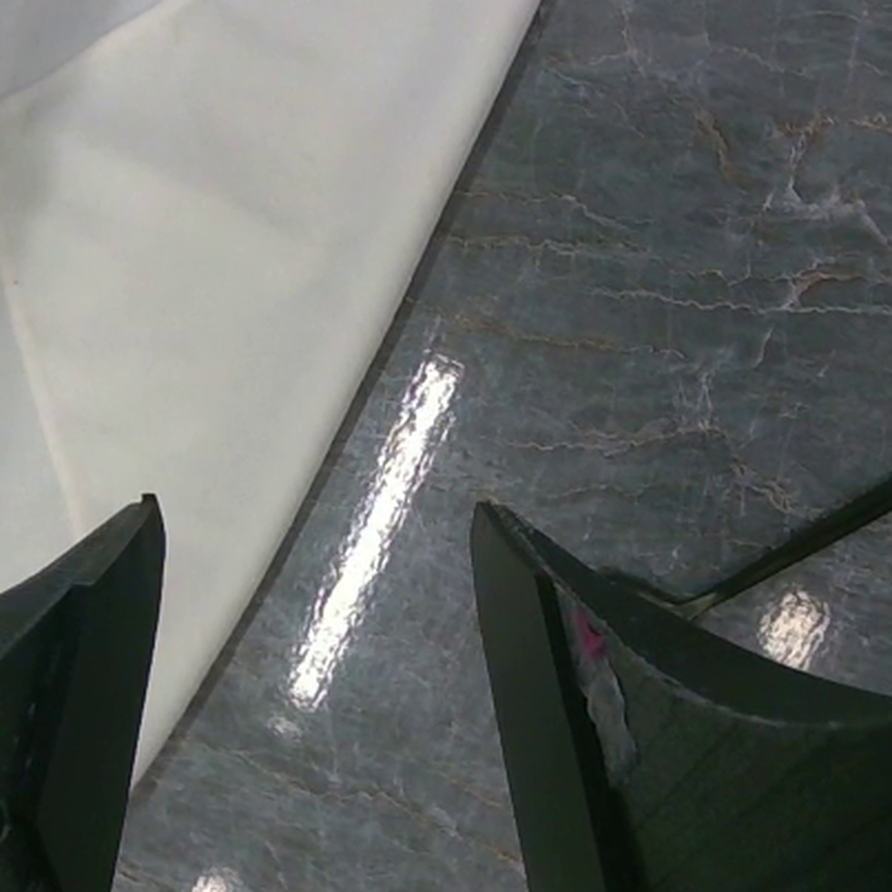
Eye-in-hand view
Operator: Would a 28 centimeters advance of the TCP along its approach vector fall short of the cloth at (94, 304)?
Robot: nope
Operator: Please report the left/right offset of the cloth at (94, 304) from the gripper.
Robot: left: 9.7 centimeters
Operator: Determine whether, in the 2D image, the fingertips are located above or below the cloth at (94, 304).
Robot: below
